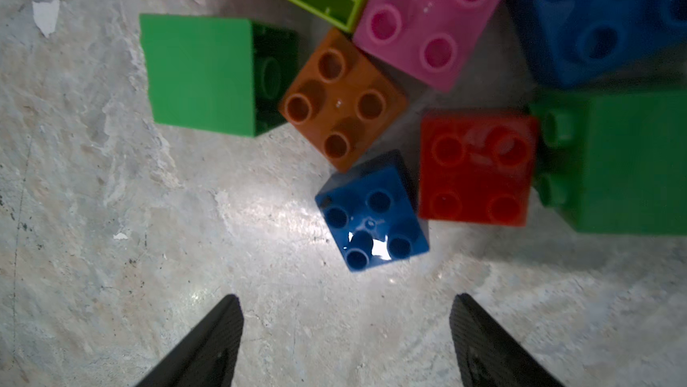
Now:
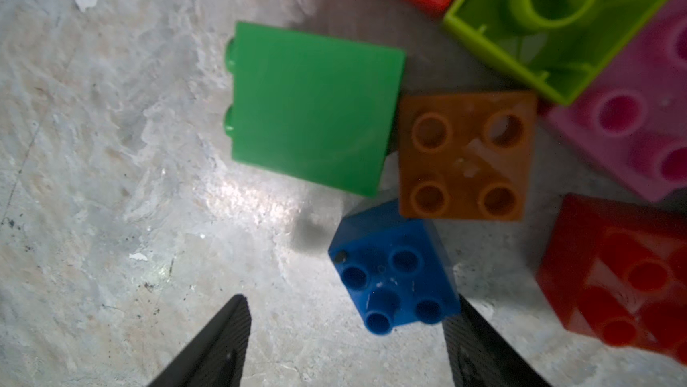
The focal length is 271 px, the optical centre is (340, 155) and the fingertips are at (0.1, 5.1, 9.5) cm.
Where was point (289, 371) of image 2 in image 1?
[252, 320]
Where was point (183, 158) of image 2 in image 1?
[137, 142]
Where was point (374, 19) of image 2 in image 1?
out of view
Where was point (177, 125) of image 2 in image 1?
[128, 115]
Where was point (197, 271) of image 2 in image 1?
[165, 240]
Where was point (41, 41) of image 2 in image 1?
[23, 68]
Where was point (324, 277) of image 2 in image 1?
[259, 225]
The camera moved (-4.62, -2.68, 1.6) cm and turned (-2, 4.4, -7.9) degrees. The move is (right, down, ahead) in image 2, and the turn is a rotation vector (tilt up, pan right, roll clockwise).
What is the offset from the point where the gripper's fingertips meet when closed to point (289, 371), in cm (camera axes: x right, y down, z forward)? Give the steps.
Match in image 1: (252, 320)
Lens distortion: small
With the camera's turn undone = (252, 320) rotated by (2, -4.4, 7.9) degrees = (209, 297)
Parallax in x = 209 - 289 = -80 px
Pixels from centre = 209 - 340 = -131 px
Depth = (focal length · move right - pixels from centre · move ahead) / parallax = (271 · (-4.62) - (-131) · 1.6) / (-80) = (-1252.02 - (-209.6)) / (-80) = -1042.42 / (-80) = 13.0 cm
Right of the camera ≈ -2.5 cm
Down from the camera ≈ 9.7 cm
Offset = (right, down, depth) - fingertips = (-2.5, 9.7, 13.0) - (0.1, 5.1, 9.5) = (-2.6, 4.6, 3.5) cm
Would closing now pinch that exact spot? no
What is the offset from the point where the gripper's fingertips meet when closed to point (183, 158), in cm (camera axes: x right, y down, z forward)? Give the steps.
Match in image 1: (137, 142)
Lens distortion: small
With the camera's turn undone = (137, 142) rotated by (2, -4.4, 7.9) degrees = (106, 100)
Parallax in x = 106 - 183 = -77 px
Pixels from centre = 106 - 340 = -234 px
Depth = (focal length · move right - pixels from centre · move ahead) / parallax = (271 · (-4.62) - (-234) · 1.6) / (-77) = (-1252.02 - (-374.4)) / (-77) = -877.62 / (-77) = 11.4 cm
Right of the camera = (x - centre x) · depth / focal length = (183 - 340) · 11.4 / 271 = -6.6 cm
Down from the camera = (y - centre y) · depth / focal length = (158 - 155) · 11.4 / 271 = 0.1 cm
Offset = (right, down, depth) - fingertips = (-6.6, 0.1, 11.4) - (0.1, 5.1, 9.5) = (-6.7, -5.0, 1.9) cm
Would closing now pinch that exact spot? no
